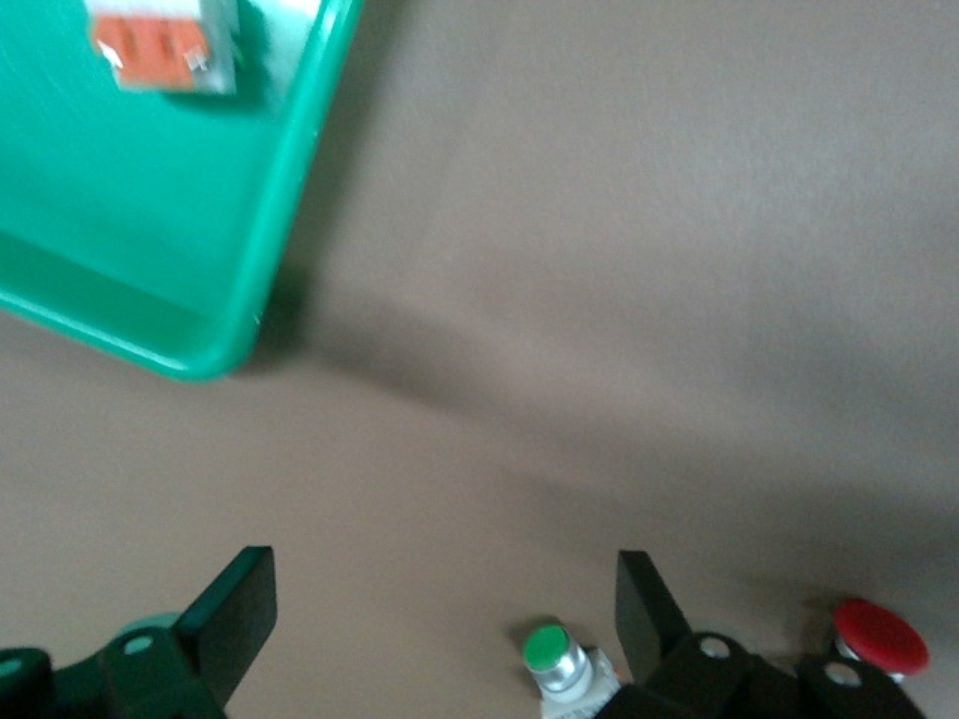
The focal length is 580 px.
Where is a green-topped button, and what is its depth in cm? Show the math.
Position in the image: (547, 644)
Edge pixels: (527, 666), (564, 629)
Span in pixels = √((564 − 527)² + (666 − 629)²) = 52 px
Physical span ≈ 2.5 cm
Distance = focal length × physical span ÷ span in pixels = 580 × 2.5 ÷ 52 = 27.9 cm
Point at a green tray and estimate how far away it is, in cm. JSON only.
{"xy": [147, 202], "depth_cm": 22.8}
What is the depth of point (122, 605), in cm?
30.3
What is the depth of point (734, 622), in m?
0.290
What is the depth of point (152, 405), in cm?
26.1
